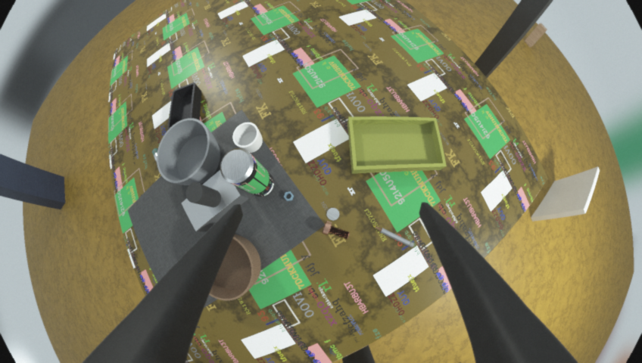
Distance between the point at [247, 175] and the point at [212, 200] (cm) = 10.6
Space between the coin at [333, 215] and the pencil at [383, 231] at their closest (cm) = 6.7
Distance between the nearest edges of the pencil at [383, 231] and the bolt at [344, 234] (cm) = 4.7
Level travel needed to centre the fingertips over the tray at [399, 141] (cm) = 21.3
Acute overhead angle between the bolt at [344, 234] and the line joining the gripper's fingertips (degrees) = 21
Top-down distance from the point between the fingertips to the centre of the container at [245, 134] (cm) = 23.3
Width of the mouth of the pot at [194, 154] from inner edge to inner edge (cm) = 12.8
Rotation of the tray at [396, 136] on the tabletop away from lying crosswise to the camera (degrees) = 3
